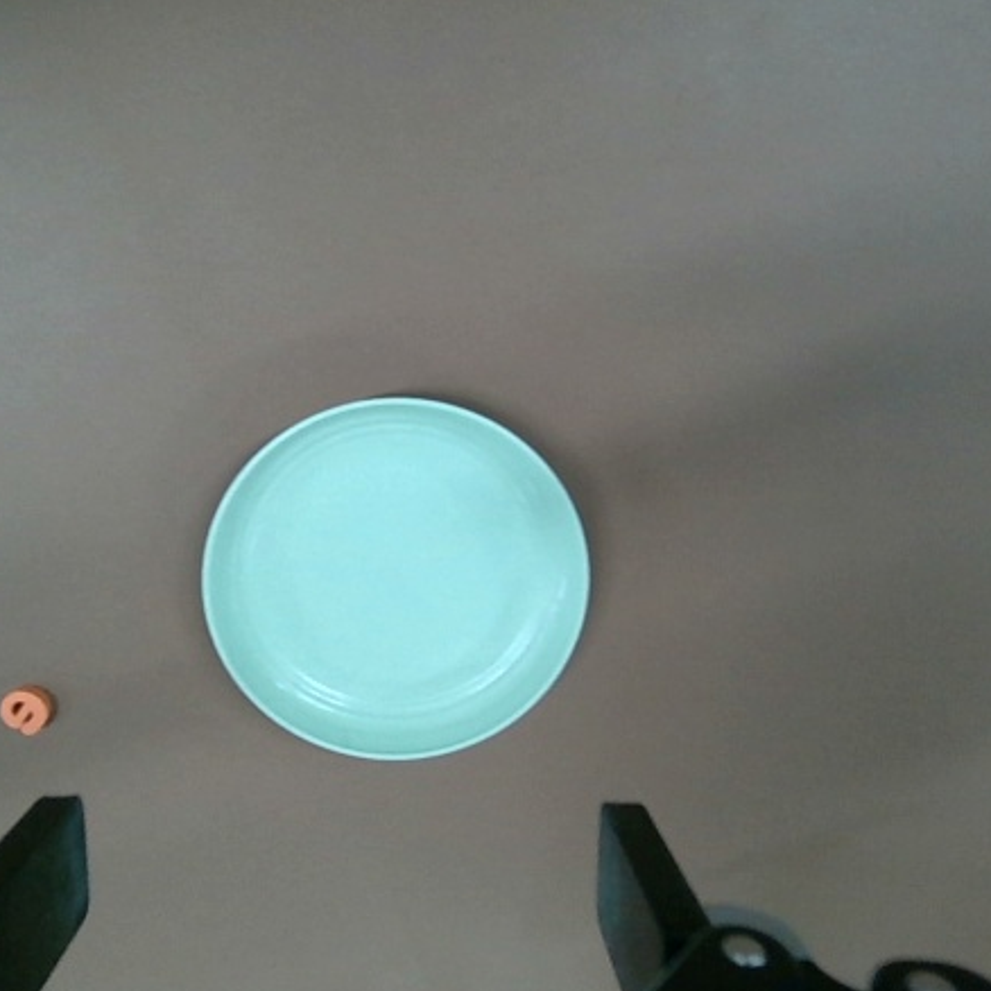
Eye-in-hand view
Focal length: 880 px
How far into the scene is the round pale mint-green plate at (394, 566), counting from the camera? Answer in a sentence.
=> The estimated depth of the round pale mint-green plate from the camera is 18.5 inches.
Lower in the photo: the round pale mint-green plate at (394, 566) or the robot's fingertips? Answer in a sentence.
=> The robot's fingertips are lower in the photo.
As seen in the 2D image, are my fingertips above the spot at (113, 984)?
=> Yes.
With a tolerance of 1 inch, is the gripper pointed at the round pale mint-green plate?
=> yes
